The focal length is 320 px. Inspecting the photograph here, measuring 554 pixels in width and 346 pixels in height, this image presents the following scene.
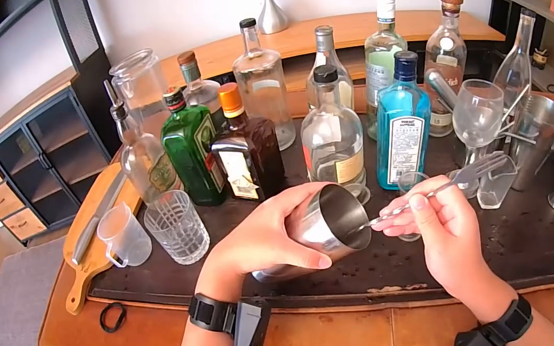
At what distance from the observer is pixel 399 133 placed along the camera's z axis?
17.02 inches

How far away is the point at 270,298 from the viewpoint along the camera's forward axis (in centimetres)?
41.6

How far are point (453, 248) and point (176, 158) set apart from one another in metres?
0.426

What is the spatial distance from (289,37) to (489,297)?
1405 mm

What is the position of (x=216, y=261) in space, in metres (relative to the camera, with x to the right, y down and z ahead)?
(-0.067, 0.092, 0.328)

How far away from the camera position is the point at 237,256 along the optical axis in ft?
1.060

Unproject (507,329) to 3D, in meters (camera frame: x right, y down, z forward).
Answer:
(0.227, 0.154, 0.226)

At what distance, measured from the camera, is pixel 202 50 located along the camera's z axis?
1.181 meters

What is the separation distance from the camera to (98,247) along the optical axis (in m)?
0.540

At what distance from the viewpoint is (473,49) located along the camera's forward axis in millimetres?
1250

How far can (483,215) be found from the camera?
435 mm

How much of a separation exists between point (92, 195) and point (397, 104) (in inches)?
26.15

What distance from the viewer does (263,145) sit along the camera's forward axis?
522 mm

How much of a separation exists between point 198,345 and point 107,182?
20.06 inches

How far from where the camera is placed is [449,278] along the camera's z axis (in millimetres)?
259

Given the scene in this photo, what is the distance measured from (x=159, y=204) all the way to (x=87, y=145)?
2.942 m

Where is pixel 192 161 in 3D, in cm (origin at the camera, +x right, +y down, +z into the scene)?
(-13.8, -2.1, 50.7)
